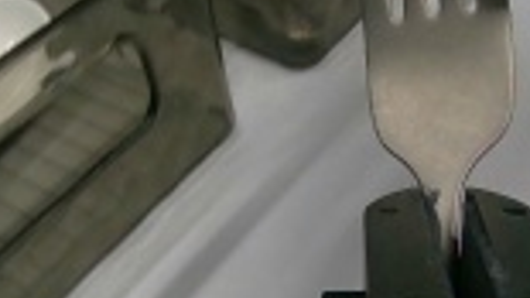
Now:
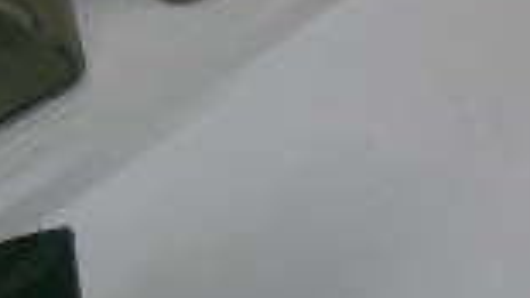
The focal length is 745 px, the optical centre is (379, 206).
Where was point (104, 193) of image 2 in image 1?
out of view
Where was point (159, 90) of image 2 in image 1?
out of view
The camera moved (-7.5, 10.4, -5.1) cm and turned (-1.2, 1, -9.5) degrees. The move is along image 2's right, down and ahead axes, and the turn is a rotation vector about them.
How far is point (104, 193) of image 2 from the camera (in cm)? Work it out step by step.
Same point in image 1: out of view, so can't triangulate
Depth ≈ 18.1 cm
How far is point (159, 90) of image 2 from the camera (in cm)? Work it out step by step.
Same point in image 1: out of view, so can't triangulate
Depth ≈ 20.5 cm
